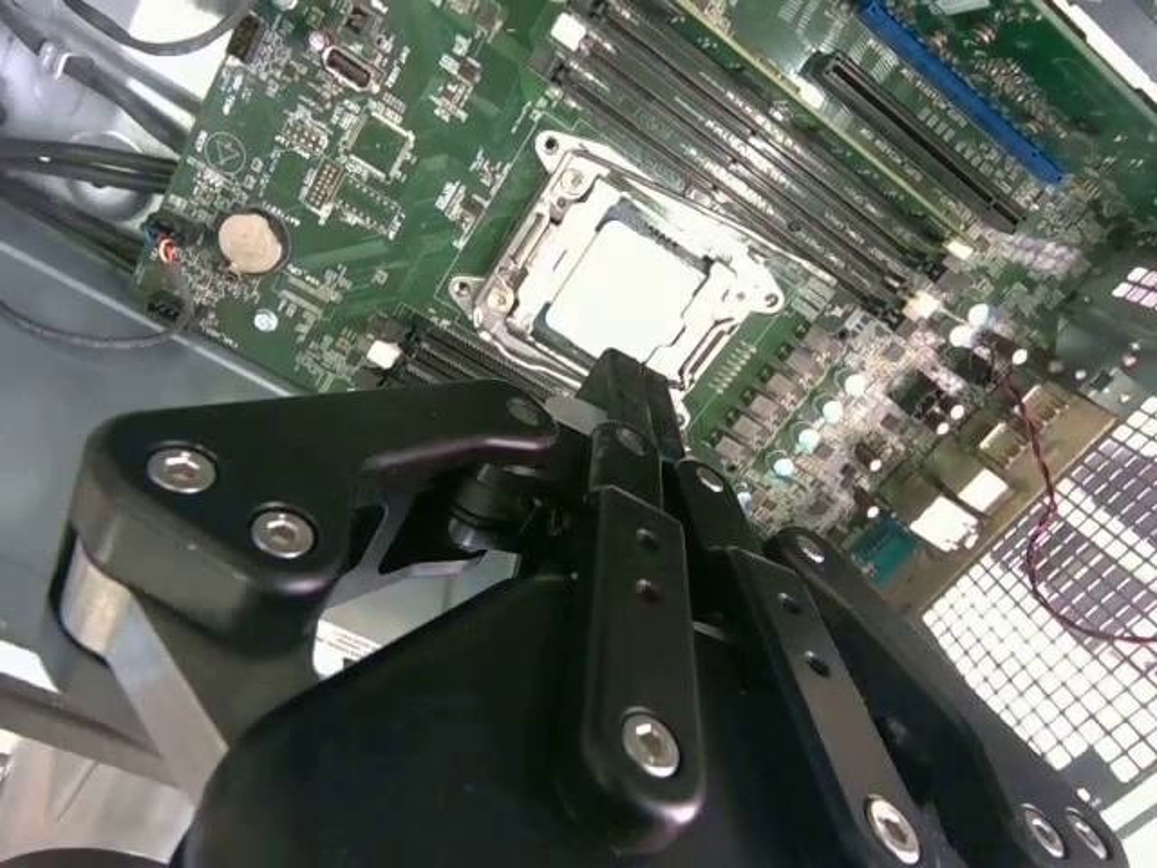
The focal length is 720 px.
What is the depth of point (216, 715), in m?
0.06
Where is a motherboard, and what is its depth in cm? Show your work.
Position in the image: (837, 212)
Edge pixels: (229, 48), (1060, 322)
Size in the image = √((1060 - 229)² + (322 - 48)²) = 875 px
Actual size ≈ 30.4 cm
Distance from the camera = focal length × actual size / size in the image = 720 × 30.4 / 875 = 25.0 cm
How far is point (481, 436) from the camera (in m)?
0.10
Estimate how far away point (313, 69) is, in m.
0.22
